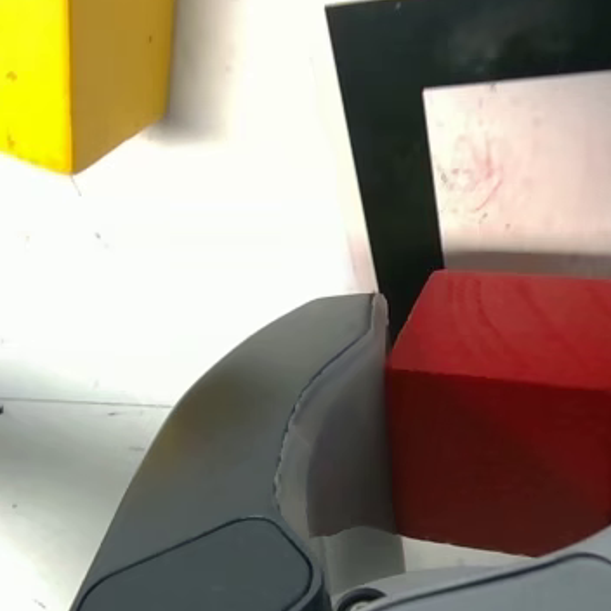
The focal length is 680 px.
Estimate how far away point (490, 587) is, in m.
0.062
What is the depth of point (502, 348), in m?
0.115
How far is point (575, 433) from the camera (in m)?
0.109
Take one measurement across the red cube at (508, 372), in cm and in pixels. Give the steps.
Real size ≈ 5.3 cm
Edge pixels: (497, 550), (515, 275)
Size in the image = sqrt((515 - 497)^2 + (550 - 275)^2) = 276 px
